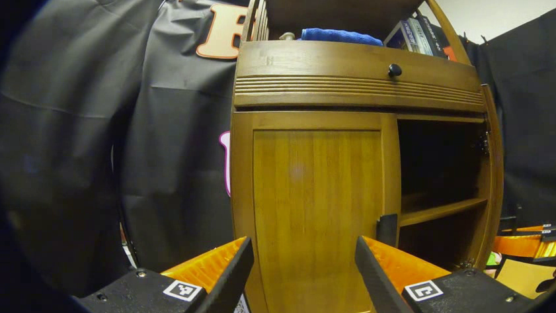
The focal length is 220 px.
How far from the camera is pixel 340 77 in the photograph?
32.1 centimetres

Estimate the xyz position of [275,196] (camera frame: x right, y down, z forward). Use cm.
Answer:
(-0.5, 6.9, 31.5)

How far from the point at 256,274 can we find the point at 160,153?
481 millimetres

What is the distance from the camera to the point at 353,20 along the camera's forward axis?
629 mm

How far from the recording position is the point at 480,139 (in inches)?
12.79

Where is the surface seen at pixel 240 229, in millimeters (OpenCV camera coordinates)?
(-60, 129, 311)

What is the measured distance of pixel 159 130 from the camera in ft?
1.901

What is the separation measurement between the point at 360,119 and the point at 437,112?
0.181 m

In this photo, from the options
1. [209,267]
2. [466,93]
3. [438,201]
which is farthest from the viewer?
[438,201]

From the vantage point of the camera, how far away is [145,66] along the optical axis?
1.787 ft

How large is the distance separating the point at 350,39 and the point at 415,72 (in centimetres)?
15.3

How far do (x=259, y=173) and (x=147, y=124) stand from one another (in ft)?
1.524

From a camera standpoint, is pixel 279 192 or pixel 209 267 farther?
pixel 279 192

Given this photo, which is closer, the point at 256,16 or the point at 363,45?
the point at 363,45

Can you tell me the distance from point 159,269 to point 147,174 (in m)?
0.378

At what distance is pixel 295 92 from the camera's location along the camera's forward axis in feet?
1.050

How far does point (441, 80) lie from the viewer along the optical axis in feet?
1.022

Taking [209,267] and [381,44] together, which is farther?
[381,44]

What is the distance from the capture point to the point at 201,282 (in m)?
0.088

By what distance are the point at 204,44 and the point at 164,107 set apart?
0.327 metres

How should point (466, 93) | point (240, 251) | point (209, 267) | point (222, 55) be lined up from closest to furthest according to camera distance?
1. point (209, 267)
2. point (240, 251)
3. point (466, 93)
4. point (222, 55)

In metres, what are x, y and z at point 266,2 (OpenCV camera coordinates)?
(-0.064, -0.613, 0.561)

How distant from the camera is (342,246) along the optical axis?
1.008 feet
